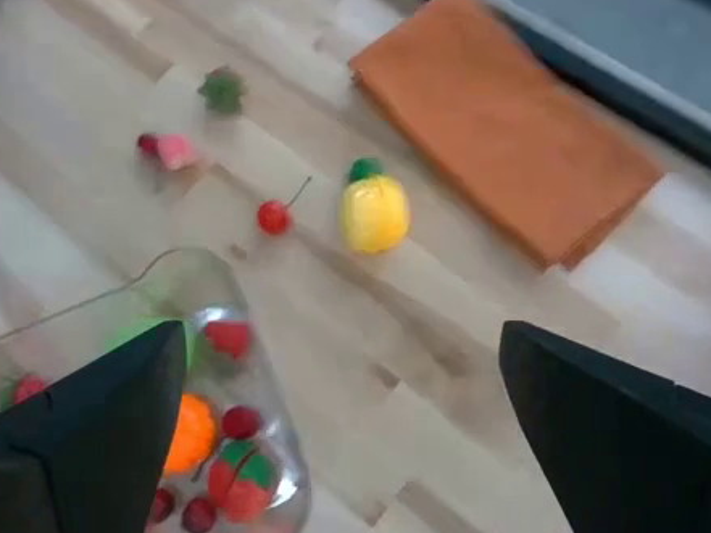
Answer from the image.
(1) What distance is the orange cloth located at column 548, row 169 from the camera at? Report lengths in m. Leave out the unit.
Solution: 0.396
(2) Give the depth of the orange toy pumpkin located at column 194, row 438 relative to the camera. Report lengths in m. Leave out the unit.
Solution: 0.332
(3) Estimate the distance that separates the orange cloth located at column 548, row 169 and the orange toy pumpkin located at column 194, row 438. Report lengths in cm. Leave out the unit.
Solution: 31.8
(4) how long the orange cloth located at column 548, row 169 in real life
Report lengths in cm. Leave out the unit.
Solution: 22.8
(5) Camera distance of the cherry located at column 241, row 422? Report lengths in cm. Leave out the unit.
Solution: 35.0
